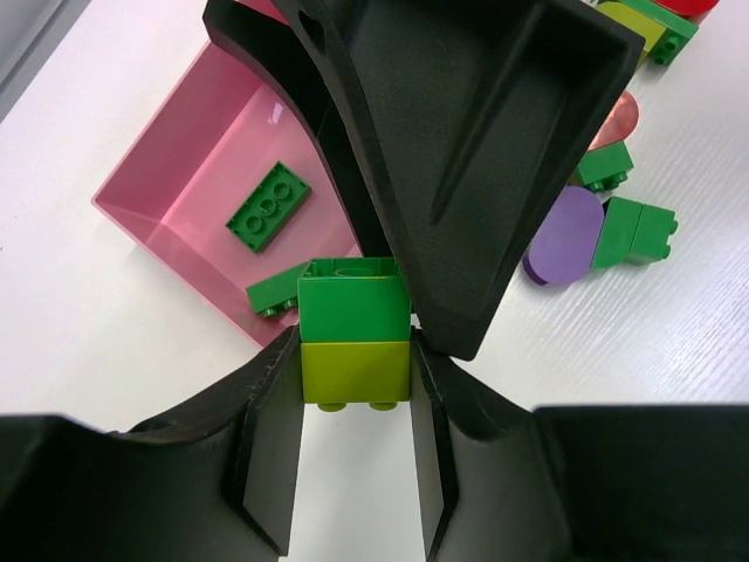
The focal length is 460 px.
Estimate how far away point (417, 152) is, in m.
0.10
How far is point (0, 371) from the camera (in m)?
0.38
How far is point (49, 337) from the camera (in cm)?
37.6
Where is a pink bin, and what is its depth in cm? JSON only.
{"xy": [153, 176], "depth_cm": 32.9}
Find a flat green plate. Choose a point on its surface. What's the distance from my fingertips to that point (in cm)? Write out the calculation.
Where the fingertips would meet: pixel (358, 338), depth ~ 14.9 cm
Flat green plate: pixel (270, 207), depth ~ 34.1 cm
Ahead = object depth - fingertip depth = 34.1 - 14.9 = 19.2 cm
Right of the fingertips ~ -7.4 cm
Down from the fingertips ~ -7.3 cm
Distance = sqrt(ahead**2 + right**2 + down**2) = sqrt(19.2**2 + (-7.4)**2 + (-7.3)**2) = 21.8 cm
